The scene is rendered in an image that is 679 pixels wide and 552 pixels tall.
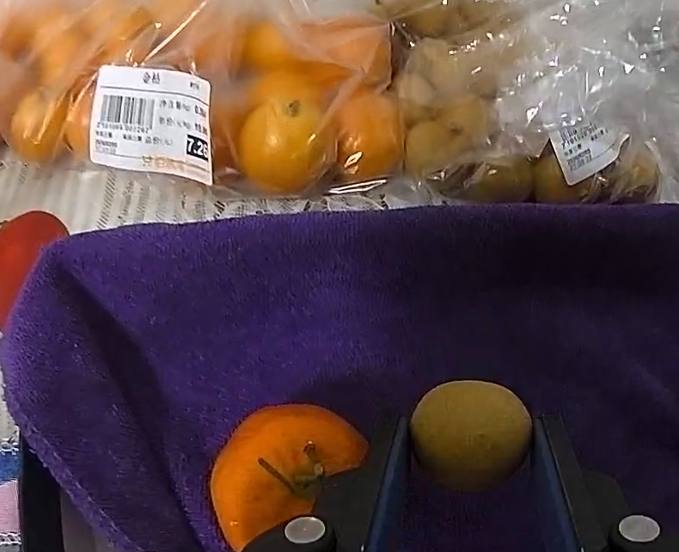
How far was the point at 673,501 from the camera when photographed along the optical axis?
13.4cm

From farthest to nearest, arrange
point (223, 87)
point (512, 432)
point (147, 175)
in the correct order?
point (147, 175)
point (223, 87)
point (512, 432)

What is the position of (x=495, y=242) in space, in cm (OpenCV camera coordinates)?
(4.6, -1.0, 15.1)

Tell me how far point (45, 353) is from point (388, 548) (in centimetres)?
10.0

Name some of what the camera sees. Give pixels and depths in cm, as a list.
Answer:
- yellow-green fruit [469,432]: 10.6 cm

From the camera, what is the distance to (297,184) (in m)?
0.174

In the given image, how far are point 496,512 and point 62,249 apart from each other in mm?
144

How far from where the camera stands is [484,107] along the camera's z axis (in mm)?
170

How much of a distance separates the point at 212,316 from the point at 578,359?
0.375ft

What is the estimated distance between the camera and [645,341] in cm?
15.9

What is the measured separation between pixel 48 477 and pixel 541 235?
0.514 feet

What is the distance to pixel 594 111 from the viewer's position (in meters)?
0.160

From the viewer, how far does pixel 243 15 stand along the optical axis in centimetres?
17.3

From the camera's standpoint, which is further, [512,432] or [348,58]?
[348,58]

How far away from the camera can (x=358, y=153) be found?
18.1cm

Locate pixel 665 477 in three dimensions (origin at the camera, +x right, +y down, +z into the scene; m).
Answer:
(0.102, 0.066, 0.138)

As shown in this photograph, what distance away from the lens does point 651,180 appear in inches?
7.15

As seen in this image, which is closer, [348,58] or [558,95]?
[558,95]
